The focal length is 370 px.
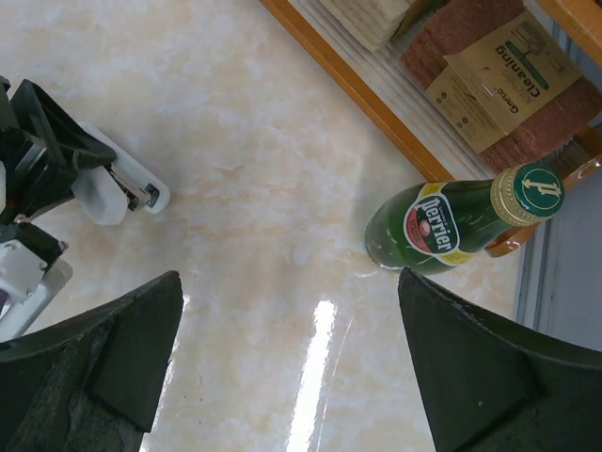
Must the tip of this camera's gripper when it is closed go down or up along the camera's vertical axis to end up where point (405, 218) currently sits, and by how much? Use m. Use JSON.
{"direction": "up", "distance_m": 0.027}

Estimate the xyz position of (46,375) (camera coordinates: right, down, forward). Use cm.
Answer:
(-4.6, 2.7, 6.6)

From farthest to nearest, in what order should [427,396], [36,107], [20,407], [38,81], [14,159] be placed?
[38,81], [36,107], [14,159], [427,396], [20,407]

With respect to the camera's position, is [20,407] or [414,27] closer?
[20,407]

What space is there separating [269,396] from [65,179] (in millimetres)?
229

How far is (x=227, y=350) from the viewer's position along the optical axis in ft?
1.036

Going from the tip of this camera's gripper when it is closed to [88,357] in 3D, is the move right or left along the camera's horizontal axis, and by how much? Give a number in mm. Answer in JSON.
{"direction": "left", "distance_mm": 43}

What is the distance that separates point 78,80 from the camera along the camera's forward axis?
341 mm

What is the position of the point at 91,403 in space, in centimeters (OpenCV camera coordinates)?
(-4.7, 3.9, 8.1)

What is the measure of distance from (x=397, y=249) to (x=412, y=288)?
5.19 inches

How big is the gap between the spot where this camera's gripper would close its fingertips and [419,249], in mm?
120

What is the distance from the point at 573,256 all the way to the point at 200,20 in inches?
16.89

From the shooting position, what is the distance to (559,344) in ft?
0.267

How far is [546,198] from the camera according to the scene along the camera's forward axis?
16.2 centimetres

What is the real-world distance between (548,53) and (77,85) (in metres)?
0.420

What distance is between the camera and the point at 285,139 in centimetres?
35.2

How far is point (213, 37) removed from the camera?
36.2cm

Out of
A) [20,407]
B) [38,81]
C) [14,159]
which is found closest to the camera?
[20,407]

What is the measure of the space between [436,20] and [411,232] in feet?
0.621

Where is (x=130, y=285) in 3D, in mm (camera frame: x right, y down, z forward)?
(-147, 49, 317)

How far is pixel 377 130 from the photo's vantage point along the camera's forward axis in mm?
363

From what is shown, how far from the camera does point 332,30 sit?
0.347 m

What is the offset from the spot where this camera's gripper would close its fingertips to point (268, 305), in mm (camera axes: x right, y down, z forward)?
(-25, 47, 176)

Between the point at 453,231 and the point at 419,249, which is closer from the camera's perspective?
the point at 453,231

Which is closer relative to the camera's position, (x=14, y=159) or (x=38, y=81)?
(x=14, y=159)

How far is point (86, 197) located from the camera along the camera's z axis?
0.276 meters

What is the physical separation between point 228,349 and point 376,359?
0.430 feet
